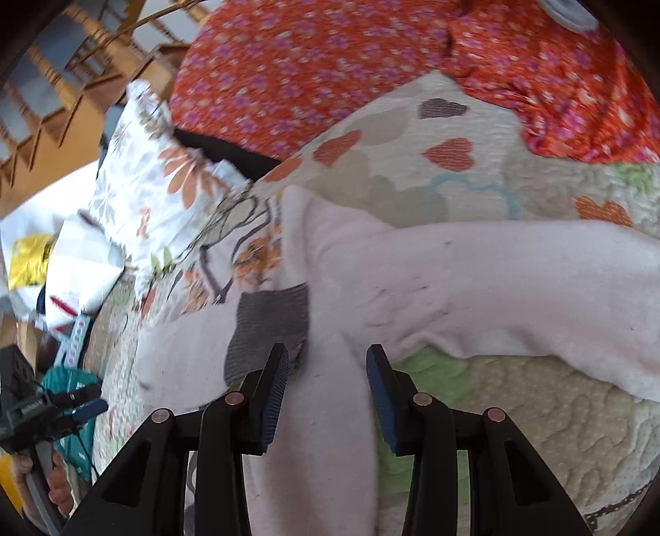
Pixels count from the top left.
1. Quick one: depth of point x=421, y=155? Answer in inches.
9.3
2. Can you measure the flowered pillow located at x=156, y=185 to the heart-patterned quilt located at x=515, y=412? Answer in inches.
24.0
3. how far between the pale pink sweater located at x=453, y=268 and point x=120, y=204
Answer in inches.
26.8
